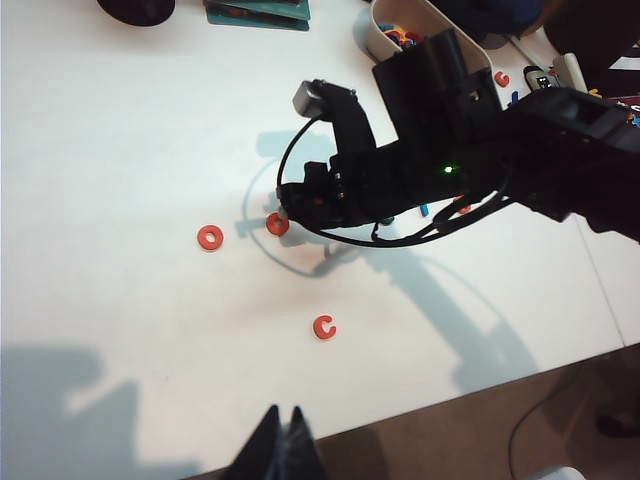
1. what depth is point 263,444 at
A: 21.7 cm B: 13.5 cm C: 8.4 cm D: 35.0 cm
C: 8.4 cm
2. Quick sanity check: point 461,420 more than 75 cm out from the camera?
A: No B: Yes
B: Yes
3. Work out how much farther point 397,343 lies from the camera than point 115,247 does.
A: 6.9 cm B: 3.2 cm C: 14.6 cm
A: 6.9 cm
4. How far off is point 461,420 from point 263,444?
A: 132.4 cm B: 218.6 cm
A: 132.4 cm
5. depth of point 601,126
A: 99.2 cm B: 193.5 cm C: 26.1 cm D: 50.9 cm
C: 26.1 cm
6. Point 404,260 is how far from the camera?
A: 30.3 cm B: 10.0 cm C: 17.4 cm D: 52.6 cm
D: 52.6 cm
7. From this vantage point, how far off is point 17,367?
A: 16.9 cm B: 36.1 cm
B: 36.1 cm
